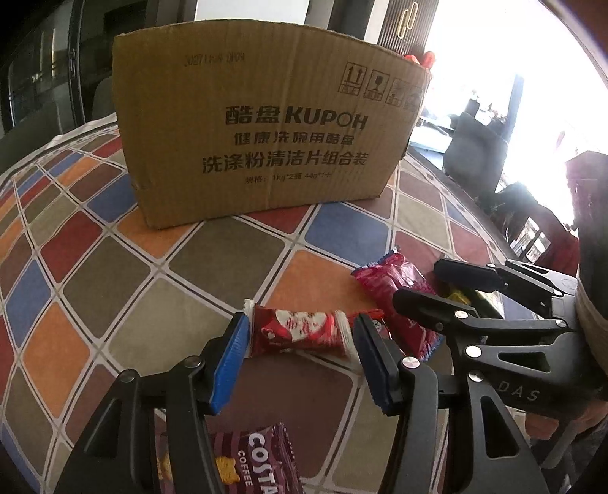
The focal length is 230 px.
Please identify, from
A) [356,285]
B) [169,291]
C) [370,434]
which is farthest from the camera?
[356,285]

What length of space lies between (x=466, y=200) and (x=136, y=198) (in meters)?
0.433

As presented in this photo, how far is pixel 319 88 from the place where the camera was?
11.7cm

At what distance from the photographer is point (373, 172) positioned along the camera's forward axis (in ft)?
0.661

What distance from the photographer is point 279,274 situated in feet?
0.526

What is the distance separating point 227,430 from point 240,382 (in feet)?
0.096

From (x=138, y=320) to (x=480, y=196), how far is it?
742 mm

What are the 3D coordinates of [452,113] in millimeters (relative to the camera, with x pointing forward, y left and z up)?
(2396, -2211, 2125)

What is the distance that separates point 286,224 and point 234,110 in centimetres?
10.3

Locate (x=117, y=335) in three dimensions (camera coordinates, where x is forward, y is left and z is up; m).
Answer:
(0.108, 0.116, -0.048)

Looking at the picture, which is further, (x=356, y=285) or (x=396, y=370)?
(x=356, y=285)

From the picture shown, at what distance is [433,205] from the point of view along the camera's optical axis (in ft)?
0.876

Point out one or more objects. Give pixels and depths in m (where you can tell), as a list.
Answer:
- purple Costa Coffee packet [255,462]
- brown KUPOH cardboard box [262,129]: 0.131 m

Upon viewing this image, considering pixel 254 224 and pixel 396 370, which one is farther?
pixel 254 224

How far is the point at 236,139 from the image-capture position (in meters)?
0.130

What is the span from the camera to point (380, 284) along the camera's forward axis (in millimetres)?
151

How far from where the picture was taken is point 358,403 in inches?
4.49

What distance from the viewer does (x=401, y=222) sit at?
22.7 centimetres
